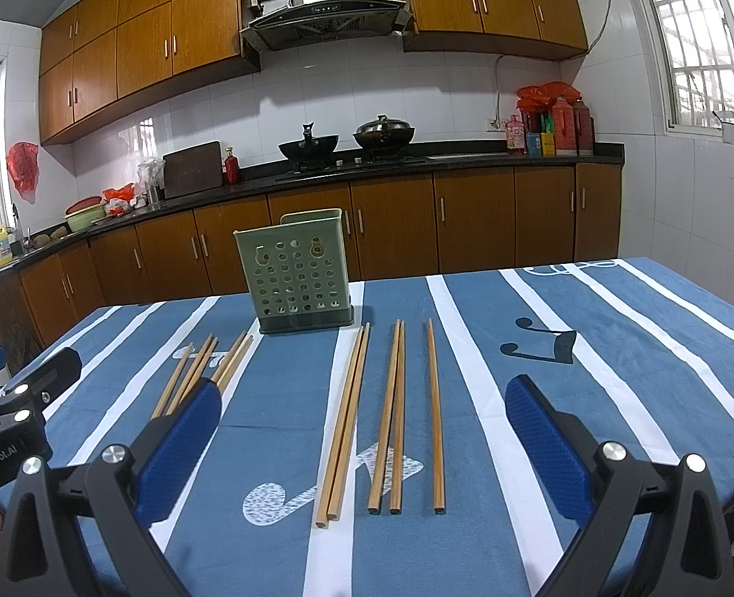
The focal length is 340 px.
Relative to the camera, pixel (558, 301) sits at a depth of 0.44 m.
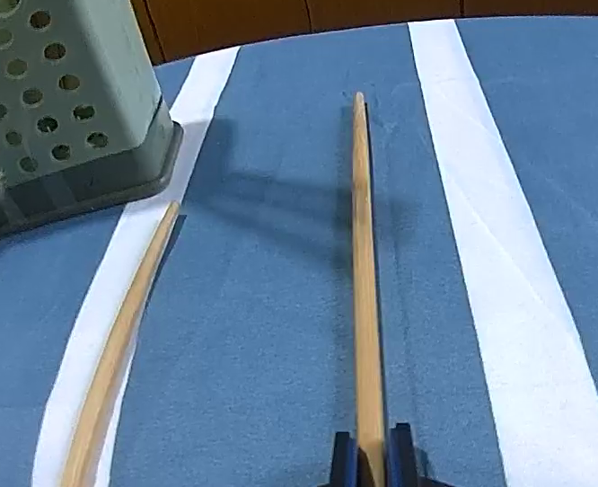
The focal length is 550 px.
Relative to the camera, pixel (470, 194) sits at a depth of 0.19 m.
